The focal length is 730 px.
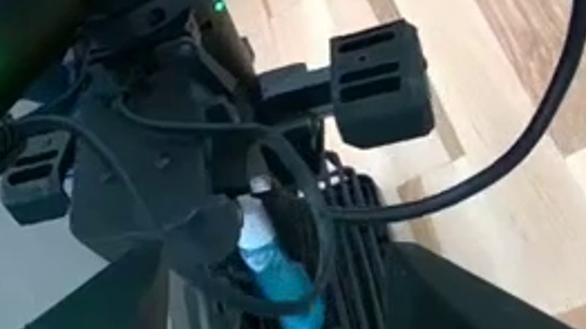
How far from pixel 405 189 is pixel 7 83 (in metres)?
0.279

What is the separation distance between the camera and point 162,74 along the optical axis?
0.802 ft

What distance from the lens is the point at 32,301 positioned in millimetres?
1673

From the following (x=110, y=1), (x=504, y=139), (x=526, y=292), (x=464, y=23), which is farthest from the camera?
(x=464, y=23)

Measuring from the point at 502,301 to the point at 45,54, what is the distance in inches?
6.17

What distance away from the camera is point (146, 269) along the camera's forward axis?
0.302ft

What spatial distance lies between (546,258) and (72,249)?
57.37 inches

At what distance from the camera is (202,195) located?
0.715 feet

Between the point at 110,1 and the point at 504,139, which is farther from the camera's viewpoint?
the point at 504,139

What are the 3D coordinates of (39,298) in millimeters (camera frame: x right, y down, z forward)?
(-601, 318, 1661)

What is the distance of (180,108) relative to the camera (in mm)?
236

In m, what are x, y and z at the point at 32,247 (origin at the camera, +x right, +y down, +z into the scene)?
(-0.647, 0.206, 1.739)

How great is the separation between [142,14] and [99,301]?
17.2cm

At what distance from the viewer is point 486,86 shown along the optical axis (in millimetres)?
432

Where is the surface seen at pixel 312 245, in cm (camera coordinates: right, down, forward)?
(0.8, 3.7, 34.0)

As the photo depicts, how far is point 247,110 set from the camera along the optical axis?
270mm

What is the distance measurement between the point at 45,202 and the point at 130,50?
0.087 meters

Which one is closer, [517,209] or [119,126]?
[119,126]

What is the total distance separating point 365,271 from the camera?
0.402 m

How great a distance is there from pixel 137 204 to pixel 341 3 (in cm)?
32.1

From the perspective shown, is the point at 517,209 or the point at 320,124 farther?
the point at 517,209

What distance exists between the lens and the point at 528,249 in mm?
384

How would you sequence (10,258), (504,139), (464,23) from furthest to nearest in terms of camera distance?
(10,258) > (464,23) > (504,139)
